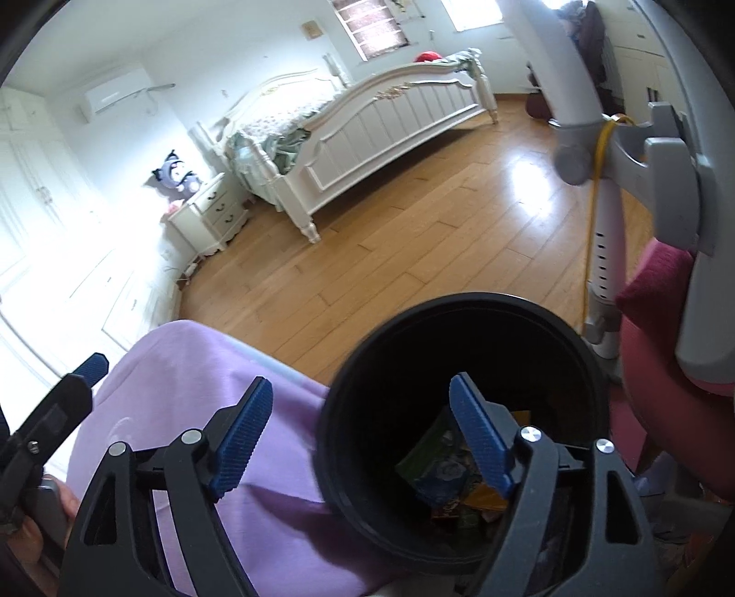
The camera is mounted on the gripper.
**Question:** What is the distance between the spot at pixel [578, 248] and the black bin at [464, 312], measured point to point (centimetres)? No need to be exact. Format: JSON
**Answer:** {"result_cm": 81}

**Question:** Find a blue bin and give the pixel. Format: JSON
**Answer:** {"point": null}

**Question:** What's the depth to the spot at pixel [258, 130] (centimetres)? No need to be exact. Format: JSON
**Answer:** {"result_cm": 253}

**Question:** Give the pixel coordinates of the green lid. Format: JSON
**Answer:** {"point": null}

